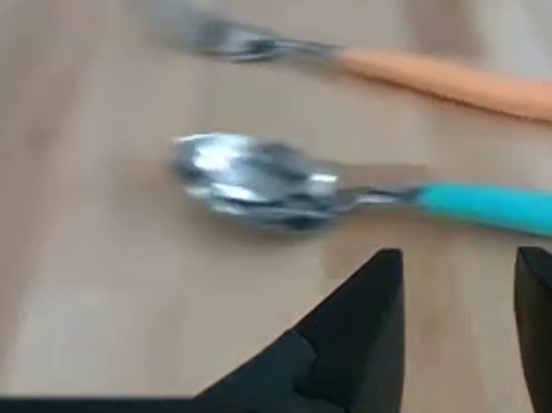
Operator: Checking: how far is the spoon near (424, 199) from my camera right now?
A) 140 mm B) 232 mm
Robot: B)
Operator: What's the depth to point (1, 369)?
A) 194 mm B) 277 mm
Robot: A)
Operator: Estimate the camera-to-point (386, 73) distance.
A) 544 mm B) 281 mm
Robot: B)
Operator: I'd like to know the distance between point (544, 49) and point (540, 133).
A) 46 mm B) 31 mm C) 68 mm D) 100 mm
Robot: C)
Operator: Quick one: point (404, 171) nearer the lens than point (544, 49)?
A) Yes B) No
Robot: A)
